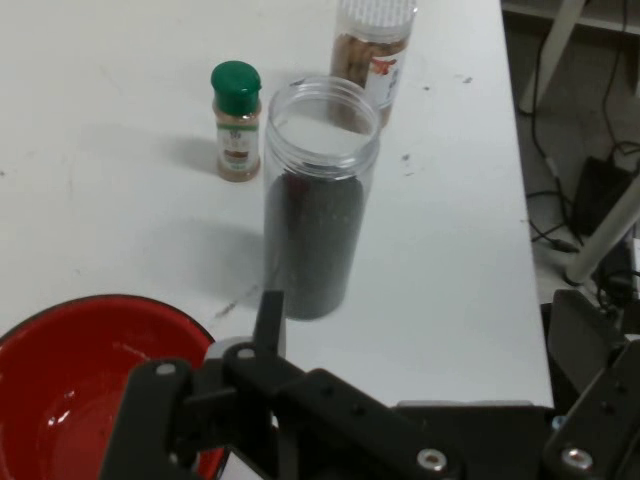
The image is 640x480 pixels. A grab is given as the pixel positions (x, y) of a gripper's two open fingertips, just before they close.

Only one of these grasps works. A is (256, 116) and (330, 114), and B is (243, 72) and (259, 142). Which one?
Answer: B

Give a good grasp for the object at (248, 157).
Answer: [[198, 107], [274, 107]]

